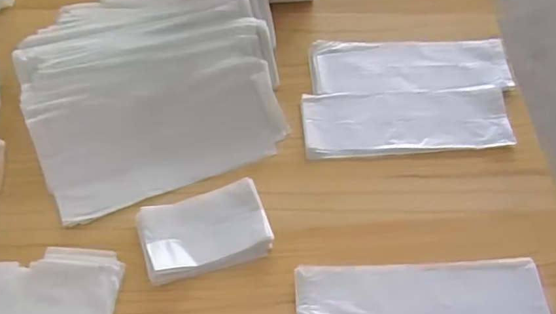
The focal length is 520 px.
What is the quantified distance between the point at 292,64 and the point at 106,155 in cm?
25.8

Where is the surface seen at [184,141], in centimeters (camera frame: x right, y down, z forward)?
(-10.6, -1.7, 59.5)

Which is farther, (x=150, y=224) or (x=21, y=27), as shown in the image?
(x=21, y=27)

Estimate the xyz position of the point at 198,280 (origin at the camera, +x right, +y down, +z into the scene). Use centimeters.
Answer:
(-7.9, 12.2, 52.2)

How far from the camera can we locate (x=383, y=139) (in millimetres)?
618

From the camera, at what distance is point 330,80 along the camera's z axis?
0.658m

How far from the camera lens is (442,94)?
0.642 m

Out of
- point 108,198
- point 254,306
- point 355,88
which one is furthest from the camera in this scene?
point 355,88

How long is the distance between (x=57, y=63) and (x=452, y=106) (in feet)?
1.520

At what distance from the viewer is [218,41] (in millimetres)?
606

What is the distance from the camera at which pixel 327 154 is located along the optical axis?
0.603 m

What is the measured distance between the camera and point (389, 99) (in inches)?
25.38

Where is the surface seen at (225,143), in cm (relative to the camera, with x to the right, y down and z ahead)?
(-6.0, -1.5, 60.1)

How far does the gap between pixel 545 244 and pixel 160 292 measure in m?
0.390

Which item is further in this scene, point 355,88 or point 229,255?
point 355,88

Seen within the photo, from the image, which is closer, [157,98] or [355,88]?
[157,98]

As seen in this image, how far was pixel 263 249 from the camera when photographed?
21.29 inches

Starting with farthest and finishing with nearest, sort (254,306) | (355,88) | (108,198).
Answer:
(355,88)
(108,198)
(254,306)

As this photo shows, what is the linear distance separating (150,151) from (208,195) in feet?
0.288

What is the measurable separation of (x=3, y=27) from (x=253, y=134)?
37.5 cm

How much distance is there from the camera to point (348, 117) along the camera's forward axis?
2.066 ft

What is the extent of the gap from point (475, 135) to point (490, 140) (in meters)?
0.017

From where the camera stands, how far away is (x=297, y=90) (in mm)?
658
